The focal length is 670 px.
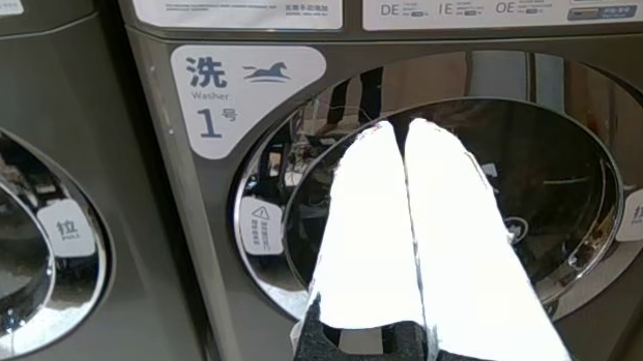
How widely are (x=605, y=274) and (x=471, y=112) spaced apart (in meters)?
0.368

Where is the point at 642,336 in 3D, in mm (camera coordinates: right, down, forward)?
(542, 263, 1117)

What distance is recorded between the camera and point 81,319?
0.972m

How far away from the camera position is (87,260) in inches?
34.90

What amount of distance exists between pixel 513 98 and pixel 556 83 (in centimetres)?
4.5

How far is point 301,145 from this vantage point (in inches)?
28.40

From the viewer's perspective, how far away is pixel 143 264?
3.015 ft

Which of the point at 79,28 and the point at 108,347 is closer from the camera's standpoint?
the point at 79,28

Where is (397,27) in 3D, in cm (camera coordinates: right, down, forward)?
(6.9, -13.9, 60.5)

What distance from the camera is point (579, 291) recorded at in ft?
3.018

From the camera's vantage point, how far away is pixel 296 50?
0.627 metres

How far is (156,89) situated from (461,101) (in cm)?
30.9

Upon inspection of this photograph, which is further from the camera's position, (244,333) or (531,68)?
(244,333)

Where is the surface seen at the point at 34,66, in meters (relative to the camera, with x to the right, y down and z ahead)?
(-0.281, -0.112, 0.671)

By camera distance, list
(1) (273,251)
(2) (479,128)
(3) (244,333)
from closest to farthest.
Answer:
(2) (479,128), (1) (273,251), (3) (244,333)

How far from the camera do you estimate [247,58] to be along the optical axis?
63.6 centimetres

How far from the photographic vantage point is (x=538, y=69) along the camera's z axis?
2.126 ft

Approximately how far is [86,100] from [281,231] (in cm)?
26.6

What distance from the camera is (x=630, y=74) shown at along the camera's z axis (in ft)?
2.160

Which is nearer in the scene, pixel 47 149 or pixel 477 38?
pixel 477 38

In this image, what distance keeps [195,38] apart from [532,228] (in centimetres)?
48.4

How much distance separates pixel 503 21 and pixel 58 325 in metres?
0.743

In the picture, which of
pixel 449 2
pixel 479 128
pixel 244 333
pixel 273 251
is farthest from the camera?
pixel 244 333
